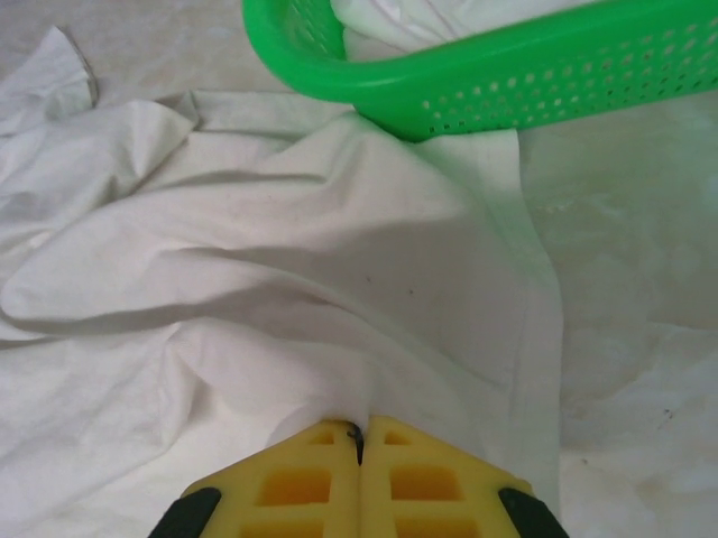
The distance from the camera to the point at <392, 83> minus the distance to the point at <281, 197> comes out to -3.2 inches.
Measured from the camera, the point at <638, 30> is 5.4 inches away.
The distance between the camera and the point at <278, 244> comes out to 9.3 inches.
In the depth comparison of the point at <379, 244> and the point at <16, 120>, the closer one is the point at <379, 244>.
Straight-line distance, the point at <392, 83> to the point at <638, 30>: 3.1 inches.
